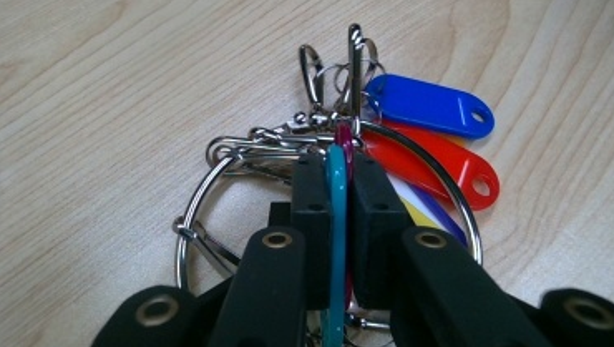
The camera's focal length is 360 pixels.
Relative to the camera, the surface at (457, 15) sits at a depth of 15.3 cm.
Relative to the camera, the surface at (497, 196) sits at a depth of 11.9 cm.
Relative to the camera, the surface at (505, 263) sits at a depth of 11.4 cm.
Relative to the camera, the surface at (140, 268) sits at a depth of 10.7 cm.
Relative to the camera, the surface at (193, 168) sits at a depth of 12.0 cm.
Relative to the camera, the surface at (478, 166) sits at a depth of 12.0 cm.
